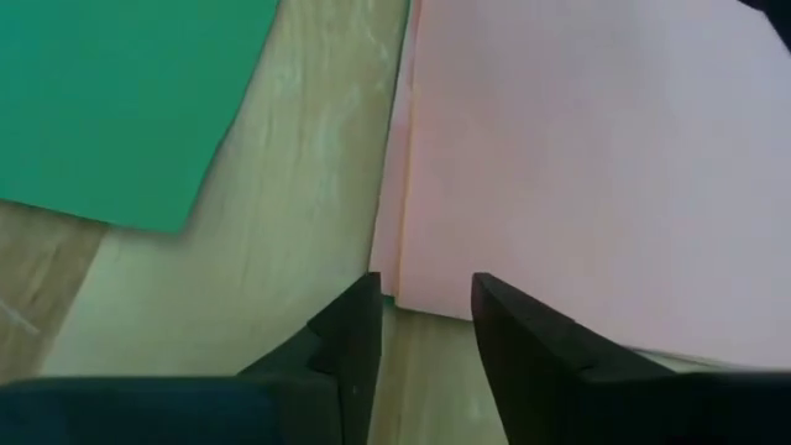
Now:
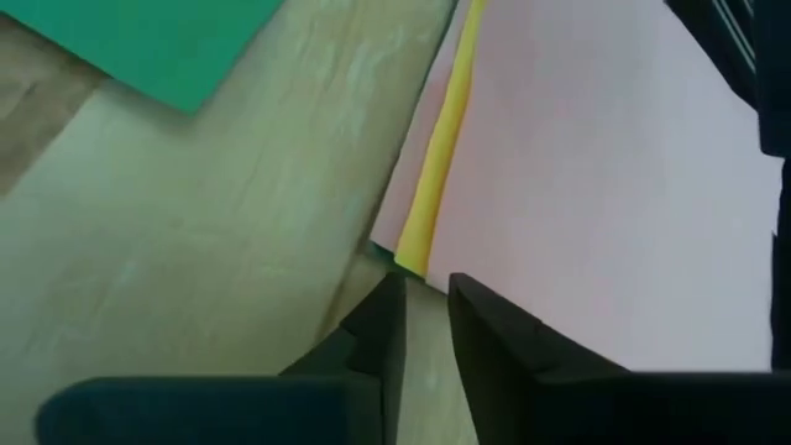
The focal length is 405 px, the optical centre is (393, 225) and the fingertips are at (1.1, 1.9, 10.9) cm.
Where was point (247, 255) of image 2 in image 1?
[257, 337]
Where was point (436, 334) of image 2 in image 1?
[467, 362]
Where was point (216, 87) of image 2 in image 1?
[198, 200]
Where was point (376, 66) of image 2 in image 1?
[340, 128]
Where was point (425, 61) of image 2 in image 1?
[387, 106]
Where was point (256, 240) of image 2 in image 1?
[261, 323]
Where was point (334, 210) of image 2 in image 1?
[330, 274]
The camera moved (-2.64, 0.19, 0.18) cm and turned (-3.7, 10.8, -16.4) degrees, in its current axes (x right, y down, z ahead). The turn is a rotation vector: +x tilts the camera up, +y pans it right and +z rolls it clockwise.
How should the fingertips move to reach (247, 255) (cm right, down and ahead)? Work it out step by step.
Same point in image 1: (257, 337)
Lens distortion: small
Without the rotation = (257, 337) rotated by (3.7, -10.8, 16.4) degrees = (143, 261)
Disparity in x = 143 − 247 = -104 px
Pixels from centre = 143 − 393 = -250 px
Depth = (focal length × move right − pixels from centre × move ahead) ÷ disparity = (405 × (-2.64) − (-250) × 0.18) ÷ (-104) = (-1069.2 − (-45)) ÷ (-104) = -1024.2 ÷ (-104) = 9.8 cm
Right of the camera = (x − centre x) × depth ÷ focal length = (247 − 393) × 9.8 ÷ 405 = -3.5 cm
Down from the camera = (y − centre y) × depth ÷ focal length = (255 − 225) × 9.8 ÷ 405 = 0.7 cm
From the fingertips = (right, down, depth) − fingertips = (-3.5, 0.7, 9.8) − (1.1, 1.9, 10.9) = (-4.6, -1.2, -1.1) cm
Would closing now pinch that exact spot? maybe
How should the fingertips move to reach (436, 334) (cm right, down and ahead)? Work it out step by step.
Same point in image 1: (467, 362)
Lens distortion: small
Without the rotation = (467, 362) rotated by (3.7, -10.8, 16.4) degrees = (353, 337)
Disparity in x = 353 − 436 = -83 px
Pixels from centre = 353 − 393 = -40 px
Depth = (focal length × move right − pixels from centre × move ahead) ÷ disparity = (405 × (-2.64) − (-40) × 0.18) ÷ (-83) = (-1069.2 − (-7.2)) ÷ (-83) = -1062 ÷ (-83) = 12.8 cm
Right of the camera = (x − centre x) × depth ÷ focal length = (436 − 393) × 12.8 ÷ 405 = 1.4 cm
Down from the camera = (y − centre y) × depth ÷ focal length = (334 − 225) × 12.8 ÷ 405 = 3.4 cm
From the fingertips = (right, down, depth) − fingertips = (1.4, 3.4, 12.8) − (1.1, 1.9, 10.9) = (0.3, 1.5, 1.9) cm
Would closing now pinch that exact spot? no
